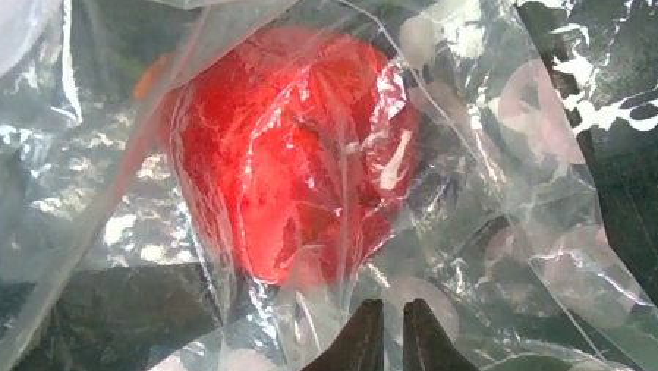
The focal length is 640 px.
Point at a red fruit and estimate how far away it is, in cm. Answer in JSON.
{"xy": [296, 119], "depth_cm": 12.6}
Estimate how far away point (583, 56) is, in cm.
13.9
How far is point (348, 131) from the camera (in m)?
0.134
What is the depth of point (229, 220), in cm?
13.3
